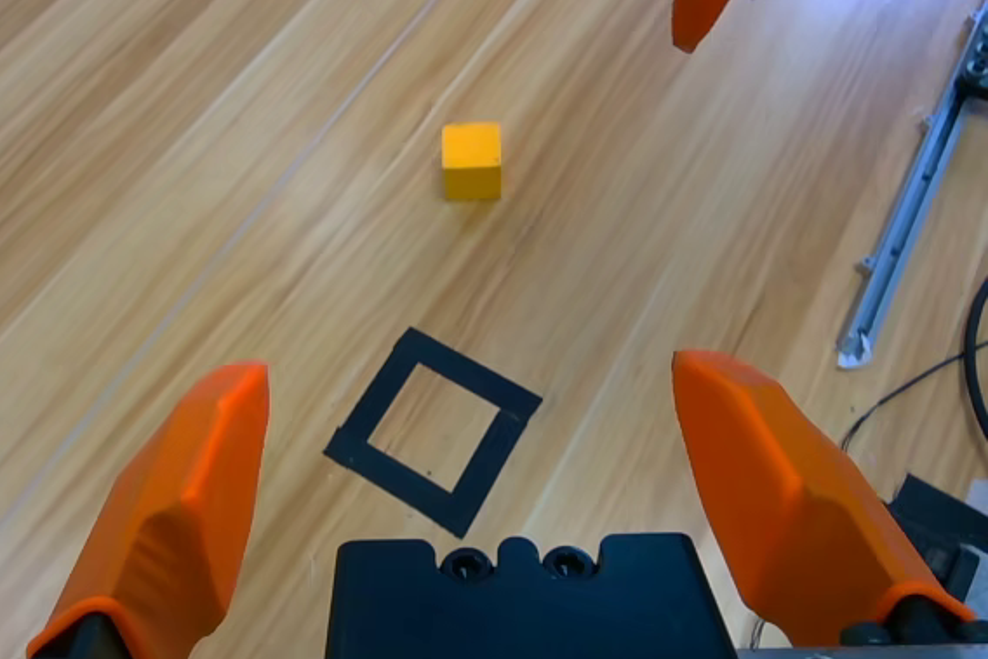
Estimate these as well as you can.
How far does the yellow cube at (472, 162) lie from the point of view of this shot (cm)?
46.9 cm
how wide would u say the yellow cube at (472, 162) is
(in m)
0.041 m
